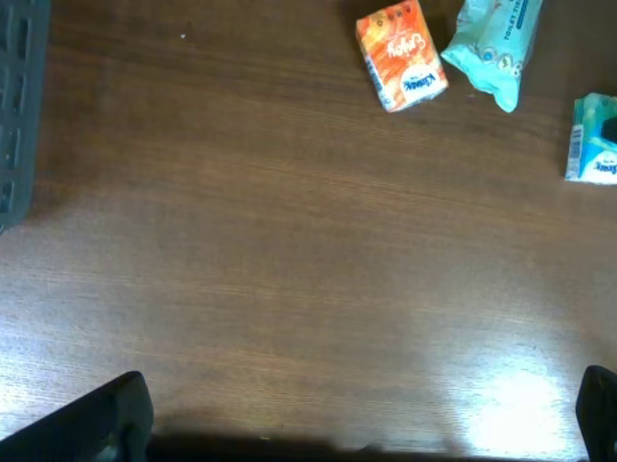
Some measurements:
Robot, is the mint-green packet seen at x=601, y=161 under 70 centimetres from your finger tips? yes
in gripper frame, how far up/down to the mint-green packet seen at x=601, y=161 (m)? down 0.032
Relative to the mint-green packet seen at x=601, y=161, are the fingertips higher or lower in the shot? lower
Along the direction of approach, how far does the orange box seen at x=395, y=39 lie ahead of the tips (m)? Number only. 0.306
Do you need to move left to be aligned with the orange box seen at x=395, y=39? no
